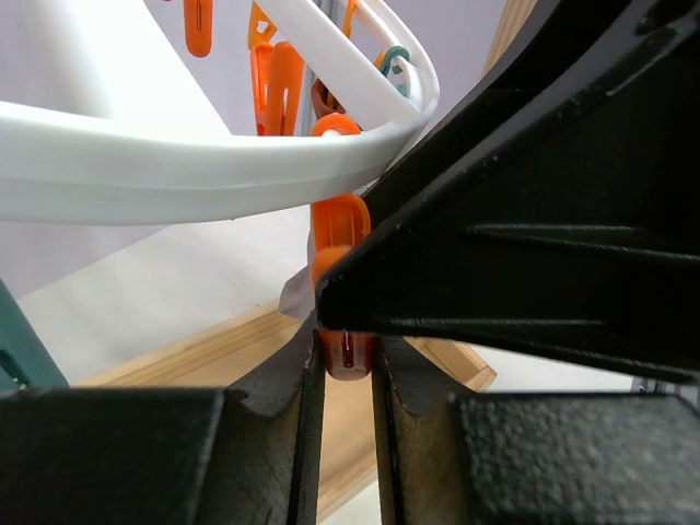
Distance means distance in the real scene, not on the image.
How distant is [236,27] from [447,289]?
2.136 ft

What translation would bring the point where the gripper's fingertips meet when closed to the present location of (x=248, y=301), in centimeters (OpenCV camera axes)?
(-14.8, 3.3, 46.2)

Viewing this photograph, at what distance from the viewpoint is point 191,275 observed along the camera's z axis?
0.63 meters

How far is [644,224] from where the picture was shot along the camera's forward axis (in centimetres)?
8.0

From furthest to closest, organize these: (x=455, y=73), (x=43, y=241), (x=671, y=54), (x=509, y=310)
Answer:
(x=455, y=73), (x=43, y=241), (x=509, y=310), (x=671, y=54)

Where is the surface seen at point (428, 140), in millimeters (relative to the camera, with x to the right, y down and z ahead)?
(21, -35, 118)

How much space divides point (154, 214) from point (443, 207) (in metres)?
0.05

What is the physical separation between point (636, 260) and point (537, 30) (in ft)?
0.22

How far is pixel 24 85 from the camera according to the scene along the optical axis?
0.43 m

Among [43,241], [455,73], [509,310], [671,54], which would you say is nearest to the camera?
[671,54]

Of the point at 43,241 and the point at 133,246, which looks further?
the point at 133,246

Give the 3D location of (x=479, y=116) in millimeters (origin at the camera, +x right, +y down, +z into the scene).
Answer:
(34, -40, 114)

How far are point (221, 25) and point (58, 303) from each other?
17.12 inches

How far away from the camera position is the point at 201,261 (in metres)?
0.65

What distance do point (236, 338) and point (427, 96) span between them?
45.8 centimetres

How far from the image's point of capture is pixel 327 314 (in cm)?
8.9

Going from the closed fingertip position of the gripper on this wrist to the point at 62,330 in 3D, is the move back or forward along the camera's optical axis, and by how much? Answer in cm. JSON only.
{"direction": "forward", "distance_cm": 37.9}

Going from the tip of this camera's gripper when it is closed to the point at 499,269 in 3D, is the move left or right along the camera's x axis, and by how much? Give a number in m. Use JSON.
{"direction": "right", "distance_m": 0.031}

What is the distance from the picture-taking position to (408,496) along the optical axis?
64 mm

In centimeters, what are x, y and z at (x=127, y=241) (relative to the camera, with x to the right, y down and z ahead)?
(-34.3, -3.7, 64.3)

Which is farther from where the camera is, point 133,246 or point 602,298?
point 133,246

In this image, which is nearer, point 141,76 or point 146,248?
point 141,76

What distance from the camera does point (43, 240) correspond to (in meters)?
0.54

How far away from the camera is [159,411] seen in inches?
1.35

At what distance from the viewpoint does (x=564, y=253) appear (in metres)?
0.08

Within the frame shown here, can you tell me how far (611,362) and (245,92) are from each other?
704 millimetres

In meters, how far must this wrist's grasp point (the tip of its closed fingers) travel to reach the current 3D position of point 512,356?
0.52
